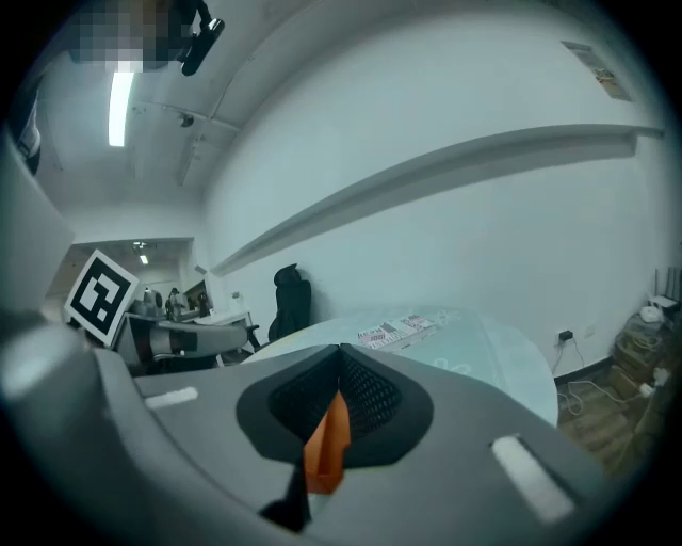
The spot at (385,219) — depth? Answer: Approx. 918 millimeters.
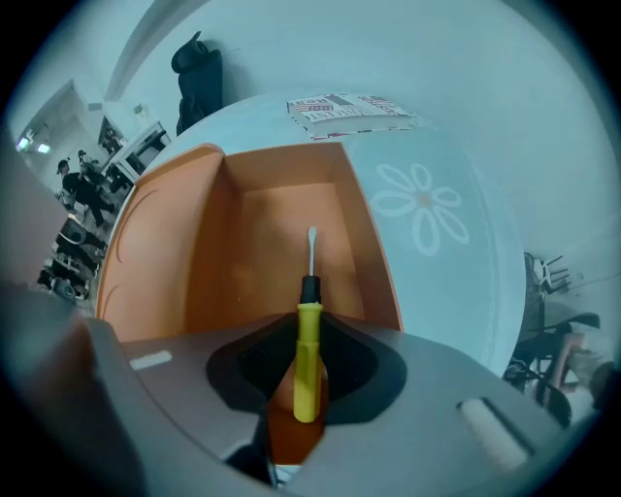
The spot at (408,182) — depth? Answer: Approx. 181 millimeters.
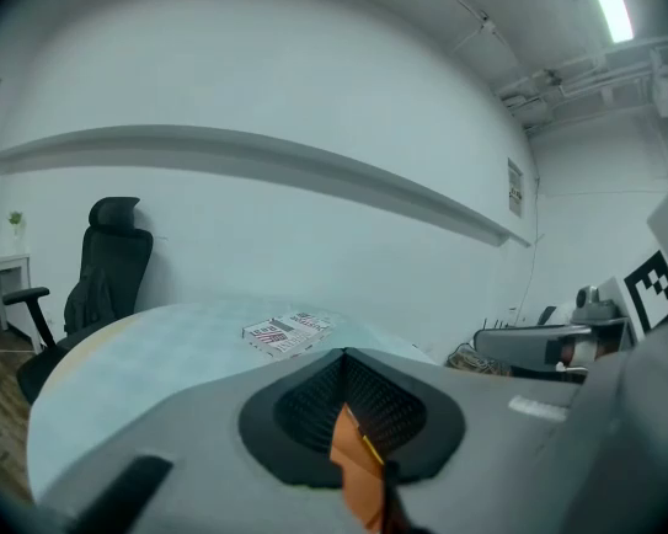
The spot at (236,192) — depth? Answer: Approx. 797 millimeters.
